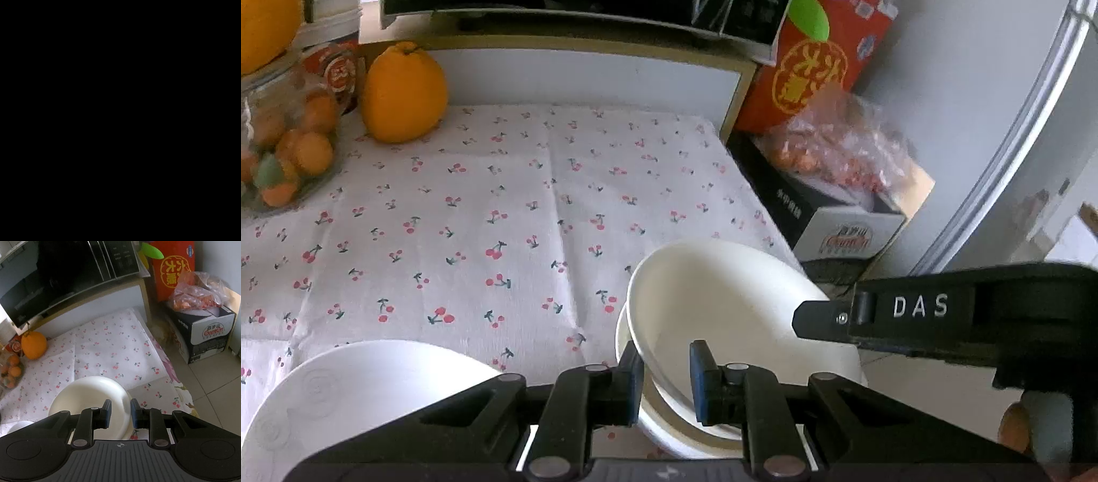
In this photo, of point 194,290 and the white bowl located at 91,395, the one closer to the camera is the white bowl located at 91,395.
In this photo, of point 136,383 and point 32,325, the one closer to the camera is point 136,383.
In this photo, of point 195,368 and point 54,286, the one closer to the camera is point 54,286.
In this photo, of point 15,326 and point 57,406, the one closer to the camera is point 57,406.
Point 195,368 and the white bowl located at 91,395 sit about 22.3 inches from each other.
